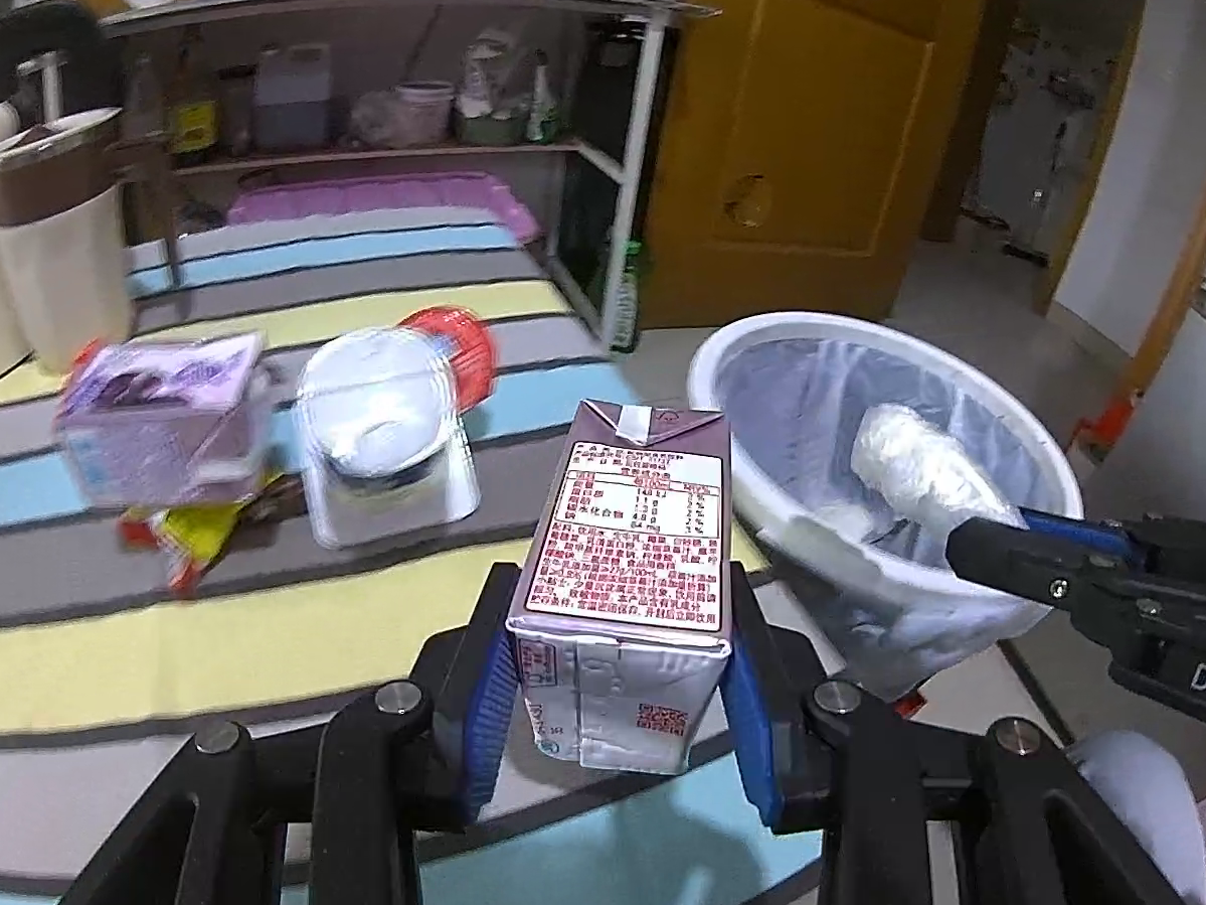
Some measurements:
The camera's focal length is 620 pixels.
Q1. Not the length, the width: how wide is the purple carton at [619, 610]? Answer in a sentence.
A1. It's about 3.6 cm across.

